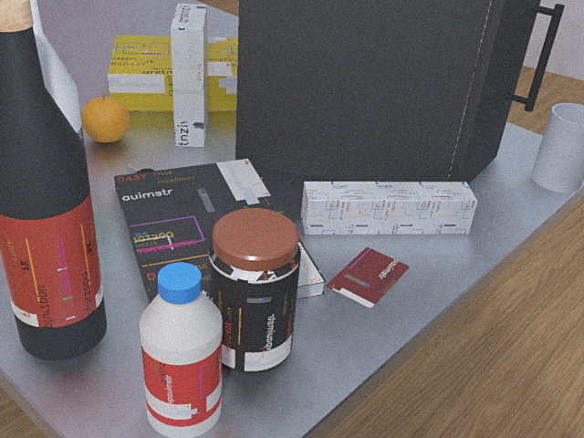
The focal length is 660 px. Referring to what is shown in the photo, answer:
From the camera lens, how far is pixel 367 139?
81.2 cm

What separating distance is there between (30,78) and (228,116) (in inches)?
20.98

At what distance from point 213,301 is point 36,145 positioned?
0.186 meters

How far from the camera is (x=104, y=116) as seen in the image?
853 millimetres

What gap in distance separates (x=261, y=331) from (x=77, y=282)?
15.6 cm

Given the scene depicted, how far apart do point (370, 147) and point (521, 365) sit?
1.004 m

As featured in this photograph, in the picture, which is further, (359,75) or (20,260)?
(359,75)

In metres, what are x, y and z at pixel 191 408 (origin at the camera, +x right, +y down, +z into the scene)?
(-0.076, 0.143, 0.502)

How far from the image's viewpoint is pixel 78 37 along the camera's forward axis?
1.189 metres

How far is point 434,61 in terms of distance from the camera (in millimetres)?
743

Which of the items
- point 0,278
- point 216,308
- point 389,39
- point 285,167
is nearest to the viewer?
point 216,308

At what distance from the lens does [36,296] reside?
534 millimetres

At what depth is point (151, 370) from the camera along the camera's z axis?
19.10 inches

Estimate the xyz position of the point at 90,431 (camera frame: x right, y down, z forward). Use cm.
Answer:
(-15.8, 16.6, 52.1)

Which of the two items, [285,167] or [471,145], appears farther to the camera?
[285,167]

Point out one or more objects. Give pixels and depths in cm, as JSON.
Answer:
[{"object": "box", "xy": [190, 74], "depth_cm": 83.7}, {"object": "bottle", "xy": [182, 355], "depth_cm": 46.7}, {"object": "card", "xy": [368, 277], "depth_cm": 69.7}, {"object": "jar", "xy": [255, 286], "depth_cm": 51.9}]

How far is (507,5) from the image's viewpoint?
27.81 inches

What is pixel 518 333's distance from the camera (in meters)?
1.687
